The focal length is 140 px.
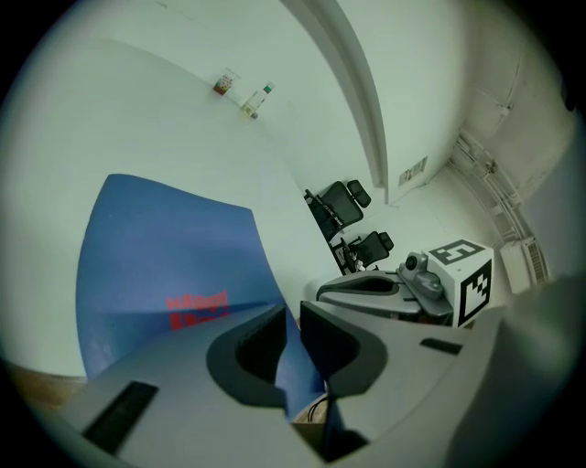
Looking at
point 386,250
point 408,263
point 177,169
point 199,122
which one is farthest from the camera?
point 386,250

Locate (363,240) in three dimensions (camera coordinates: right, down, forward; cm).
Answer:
(121.1, 10.2, 224.4)

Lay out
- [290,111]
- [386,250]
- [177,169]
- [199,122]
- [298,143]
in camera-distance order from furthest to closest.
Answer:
[386,250] > [298,143] > [290,111] > [199,122] > [177,169]

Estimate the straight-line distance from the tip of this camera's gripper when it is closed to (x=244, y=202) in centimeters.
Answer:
14.8

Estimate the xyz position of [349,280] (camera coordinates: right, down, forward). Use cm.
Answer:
(6.7, 5.4, 15.5)

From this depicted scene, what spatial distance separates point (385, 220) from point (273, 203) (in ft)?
8.81

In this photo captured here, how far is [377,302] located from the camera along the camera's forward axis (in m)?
0.11

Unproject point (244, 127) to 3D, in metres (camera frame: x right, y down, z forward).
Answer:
(-0.166, -0.367, 0.387)

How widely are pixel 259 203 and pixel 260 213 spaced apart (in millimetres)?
23

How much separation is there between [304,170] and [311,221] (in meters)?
0.98

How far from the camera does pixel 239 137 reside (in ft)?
1.00

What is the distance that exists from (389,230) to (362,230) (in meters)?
0.51

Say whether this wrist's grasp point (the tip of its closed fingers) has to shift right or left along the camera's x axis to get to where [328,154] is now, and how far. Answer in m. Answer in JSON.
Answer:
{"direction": "right", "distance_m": 0.304}

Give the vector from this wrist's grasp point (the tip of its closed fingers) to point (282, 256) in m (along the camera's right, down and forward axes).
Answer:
(-0.023, -0.023, 0.083)

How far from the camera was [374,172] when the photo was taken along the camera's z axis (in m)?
1.51

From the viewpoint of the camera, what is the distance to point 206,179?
149mm

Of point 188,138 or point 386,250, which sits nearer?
point 188,138

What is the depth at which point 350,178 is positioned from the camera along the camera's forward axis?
149.3 centimetres

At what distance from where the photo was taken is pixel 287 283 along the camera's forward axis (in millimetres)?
171

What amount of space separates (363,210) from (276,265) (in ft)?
7.85

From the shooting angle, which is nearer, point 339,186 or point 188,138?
point 188,138

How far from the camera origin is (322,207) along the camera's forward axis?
141.2 centimetres

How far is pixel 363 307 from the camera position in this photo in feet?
0.37

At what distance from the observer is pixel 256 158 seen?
1.024ft

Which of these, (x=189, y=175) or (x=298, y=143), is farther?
(x=298, y=143)

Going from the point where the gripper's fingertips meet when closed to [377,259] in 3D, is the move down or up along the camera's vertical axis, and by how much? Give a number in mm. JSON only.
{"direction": "down", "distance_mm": 344}

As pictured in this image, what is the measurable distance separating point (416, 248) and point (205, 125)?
9.775 ft
